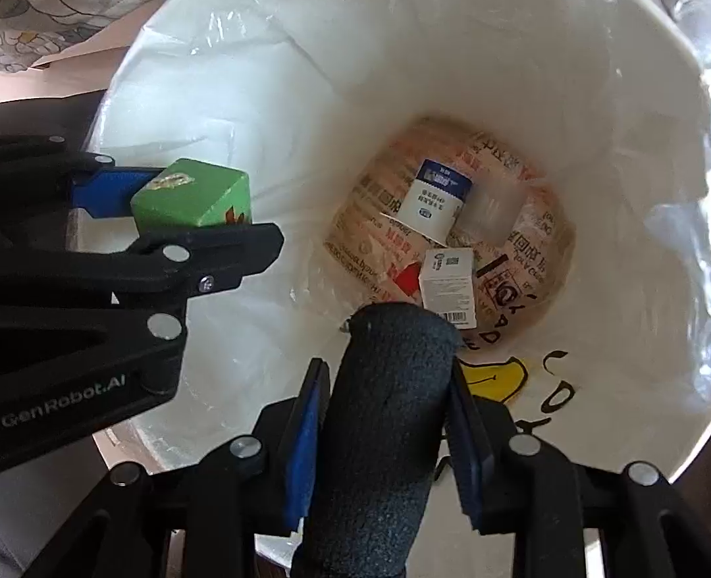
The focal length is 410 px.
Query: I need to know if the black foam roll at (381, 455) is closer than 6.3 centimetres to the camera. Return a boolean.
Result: False
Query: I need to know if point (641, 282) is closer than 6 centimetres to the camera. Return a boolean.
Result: False
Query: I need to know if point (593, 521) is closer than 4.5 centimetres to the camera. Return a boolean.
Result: False
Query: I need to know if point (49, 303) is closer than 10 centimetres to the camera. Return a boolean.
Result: True
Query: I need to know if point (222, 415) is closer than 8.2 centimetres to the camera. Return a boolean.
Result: False
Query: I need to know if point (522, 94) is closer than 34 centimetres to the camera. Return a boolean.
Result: True
